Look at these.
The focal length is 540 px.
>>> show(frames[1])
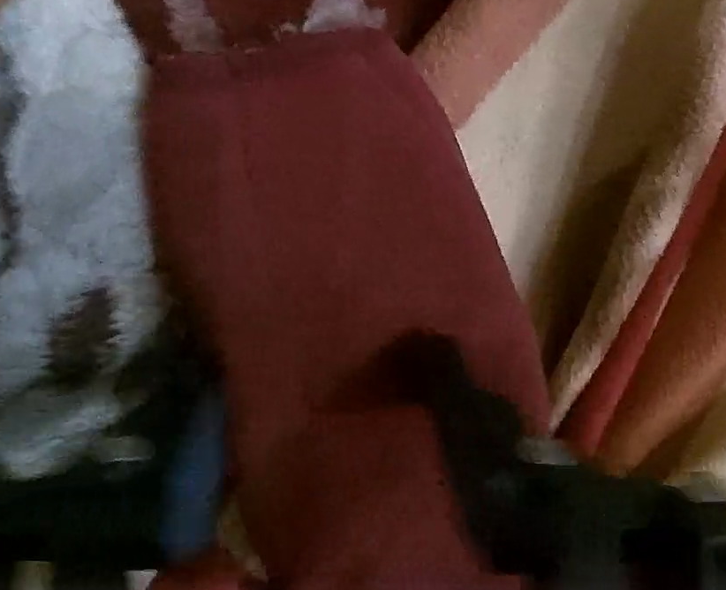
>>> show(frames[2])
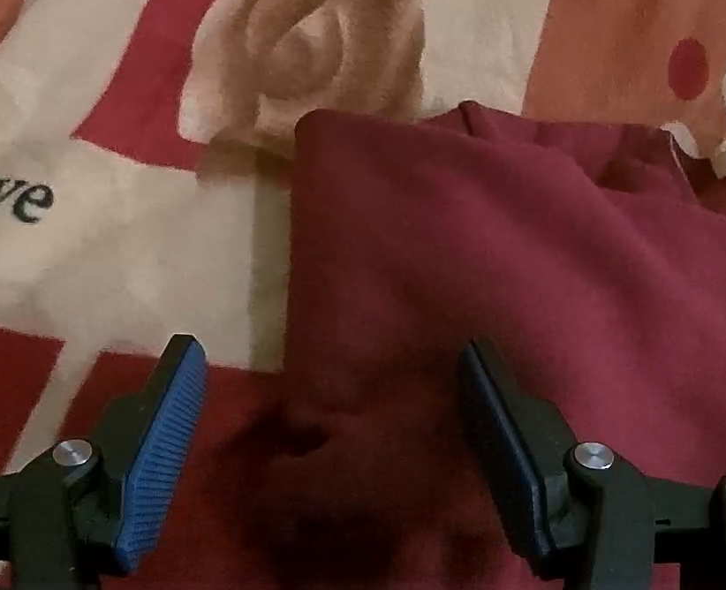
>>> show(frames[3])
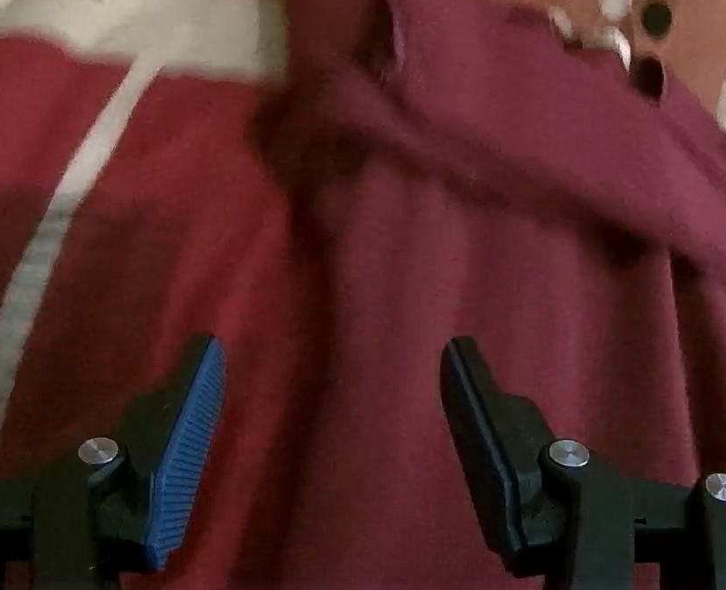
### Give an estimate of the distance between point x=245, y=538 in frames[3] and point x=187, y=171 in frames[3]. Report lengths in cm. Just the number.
12.1

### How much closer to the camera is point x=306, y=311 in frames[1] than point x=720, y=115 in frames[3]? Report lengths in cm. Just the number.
25.6

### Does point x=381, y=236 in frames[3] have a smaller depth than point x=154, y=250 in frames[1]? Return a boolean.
False

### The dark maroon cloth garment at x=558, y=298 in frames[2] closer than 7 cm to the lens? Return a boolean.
False

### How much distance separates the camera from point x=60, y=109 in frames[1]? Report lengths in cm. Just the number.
9.7

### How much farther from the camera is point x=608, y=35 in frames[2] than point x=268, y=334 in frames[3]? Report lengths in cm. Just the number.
7.0

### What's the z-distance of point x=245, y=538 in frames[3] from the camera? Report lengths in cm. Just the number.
13.6

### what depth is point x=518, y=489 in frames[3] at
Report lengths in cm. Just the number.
7.6

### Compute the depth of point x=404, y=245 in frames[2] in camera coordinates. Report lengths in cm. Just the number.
14.5

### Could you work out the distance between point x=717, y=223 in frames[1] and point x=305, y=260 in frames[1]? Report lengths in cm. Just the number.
12.1

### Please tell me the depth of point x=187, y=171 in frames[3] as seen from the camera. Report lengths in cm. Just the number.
17.9

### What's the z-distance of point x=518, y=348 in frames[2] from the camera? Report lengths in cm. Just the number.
12.3

